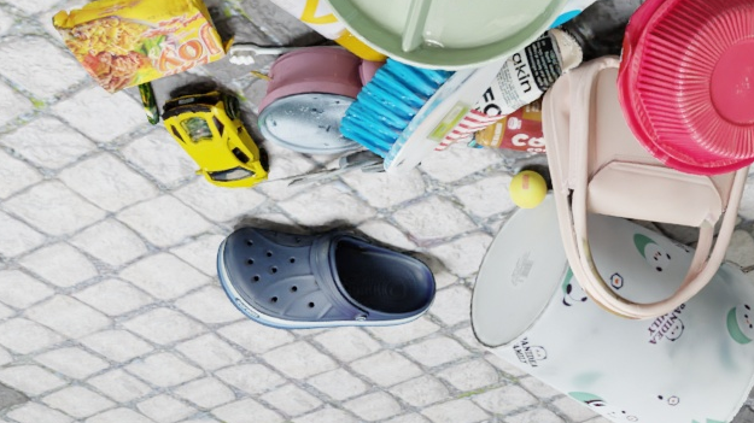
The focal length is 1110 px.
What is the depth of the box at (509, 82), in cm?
99.5
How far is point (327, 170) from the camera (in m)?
1.132
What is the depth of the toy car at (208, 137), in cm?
111.5
